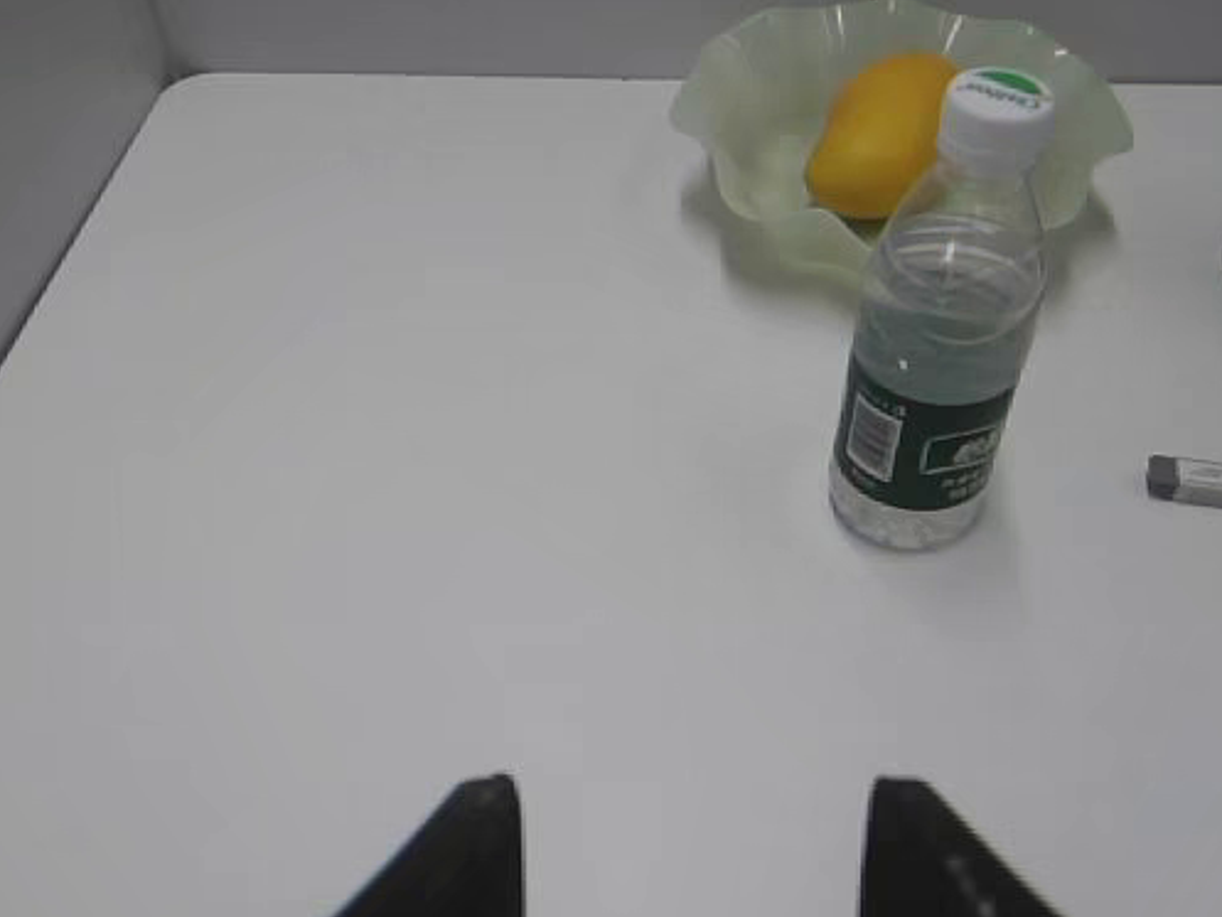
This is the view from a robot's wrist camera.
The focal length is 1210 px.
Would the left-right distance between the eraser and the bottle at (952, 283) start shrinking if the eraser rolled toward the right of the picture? no
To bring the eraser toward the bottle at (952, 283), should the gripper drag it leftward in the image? yes
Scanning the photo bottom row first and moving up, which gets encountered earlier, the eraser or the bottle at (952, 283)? the eraser
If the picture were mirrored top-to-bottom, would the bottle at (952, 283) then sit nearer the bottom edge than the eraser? yes
